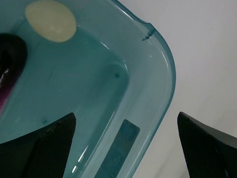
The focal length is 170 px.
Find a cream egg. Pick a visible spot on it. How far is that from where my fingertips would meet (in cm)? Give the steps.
Where the fingertips would meet: at (125, 116), depth ≈ 14.9 cm
Cream egg: at (50, 21), depth ≈ 20.9 cm
Forward = object depth - fingertip depth = 20.9 - 14.9 = 6.0 cm
Right of the fingertips ≈ -9.4 cm
Down from the fingertips ≈ -11.1 cm
Total distance = √(forward² + right² + down²) = √(6.0² + (-9.4)² + (-11.1)²) = 15.7 cm
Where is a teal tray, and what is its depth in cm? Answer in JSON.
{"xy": [165, 64], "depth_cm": 32.4}
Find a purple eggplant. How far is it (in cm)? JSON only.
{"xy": [0, 72], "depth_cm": 19.5}
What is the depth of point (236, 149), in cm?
7.1
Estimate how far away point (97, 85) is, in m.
0.282
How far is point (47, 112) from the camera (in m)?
0.260
